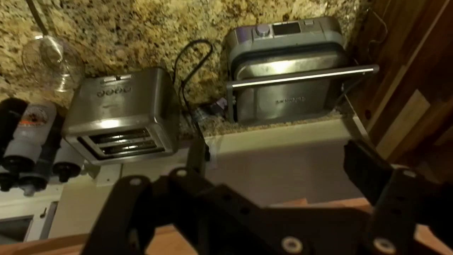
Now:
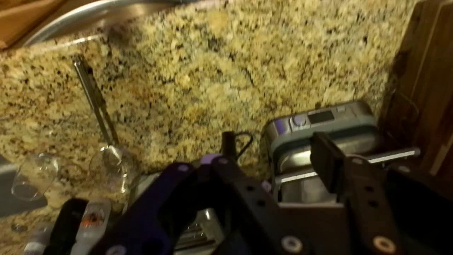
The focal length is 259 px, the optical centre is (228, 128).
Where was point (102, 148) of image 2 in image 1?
[37, 39]
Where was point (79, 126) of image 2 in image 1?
[4, 5]
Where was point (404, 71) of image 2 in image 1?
out of view
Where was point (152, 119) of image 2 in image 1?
[94, 8]
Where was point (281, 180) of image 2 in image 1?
[232, 85]
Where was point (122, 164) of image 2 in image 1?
[63, 61]
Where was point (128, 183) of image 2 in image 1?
[74, 87]
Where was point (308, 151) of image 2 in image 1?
[268, 63]
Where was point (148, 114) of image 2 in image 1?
[89, 1]
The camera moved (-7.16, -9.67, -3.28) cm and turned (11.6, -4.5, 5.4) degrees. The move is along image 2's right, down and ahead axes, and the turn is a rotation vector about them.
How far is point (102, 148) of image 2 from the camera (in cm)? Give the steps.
Match in image 1: (37, 39)
Lens distortion: small
With the camera's turn undone = (37, 39) rotated by (-11.6, 4.5, -5.4) degrees = (69, 113)
Shift in y = 113 - 148 = -35 px
Pixels from centre = 113 - 128 = -15 px
Depth = (focal length * move down - pixels from centre * move ahead) / shift = (259 * (-9.67) - (-15) * (-3.28)) / (-35) = (-2504.53 - 49.2) / (-35) = -2553.73 / (-35) = 73.0 cm
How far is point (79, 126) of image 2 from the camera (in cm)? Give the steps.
Match in image 1: (4, 5)
Lens distortion: small
With the camera's turn undone = (4, 5) rotated by (-11.6, 4.5, -5.4) degrees = (42, 87)
Shift in y = 87 - 126 = -39 px
Pixels from centre = 87 - 128 = -41 px
Depth = (focal length * move down - pixels from centre * move ahead) / shift = (259 * (-9.67) - (-41) * (-3.28)) / (-39) = (-2504.53 - 134.48) / (-39) = -2639.01 / (-39) = 67.7 cm
